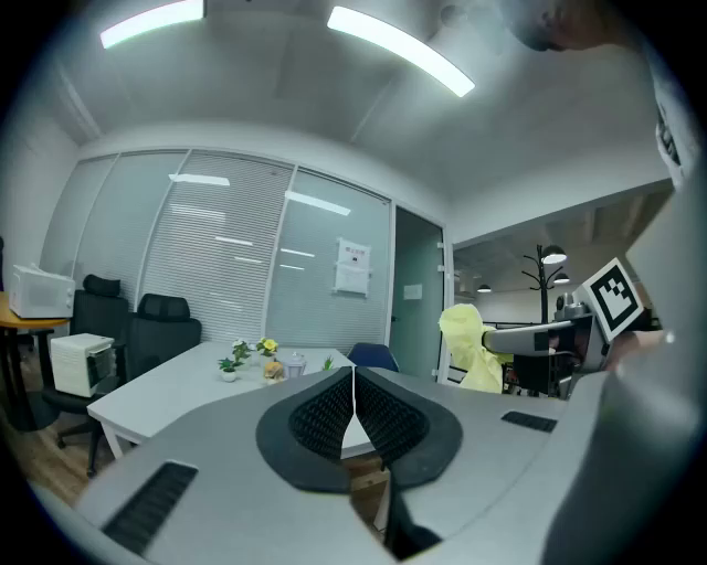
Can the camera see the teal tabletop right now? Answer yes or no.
no

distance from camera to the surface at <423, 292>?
2.31 m

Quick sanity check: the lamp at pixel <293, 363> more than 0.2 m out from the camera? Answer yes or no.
yes

